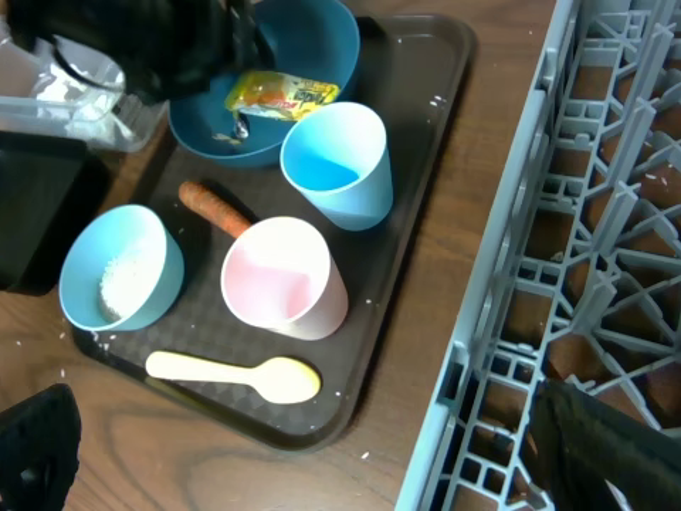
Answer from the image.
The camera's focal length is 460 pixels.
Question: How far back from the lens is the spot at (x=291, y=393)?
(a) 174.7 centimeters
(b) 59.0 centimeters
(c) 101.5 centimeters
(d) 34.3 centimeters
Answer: d

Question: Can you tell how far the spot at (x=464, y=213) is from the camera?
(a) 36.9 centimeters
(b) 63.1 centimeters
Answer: a

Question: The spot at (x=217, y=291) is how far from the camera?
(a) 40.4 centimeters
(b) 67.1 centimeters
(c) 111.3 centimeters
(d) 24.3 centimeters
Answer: a

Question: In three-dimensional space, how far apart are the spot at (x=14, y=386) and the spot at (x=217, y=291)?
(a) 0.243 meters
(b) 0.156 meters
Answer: a

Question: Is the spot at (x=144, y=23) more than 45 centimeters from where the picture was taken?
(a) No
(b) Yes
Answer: a

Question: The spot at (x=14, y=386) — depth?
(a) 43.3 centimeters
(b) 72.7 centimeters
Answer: a

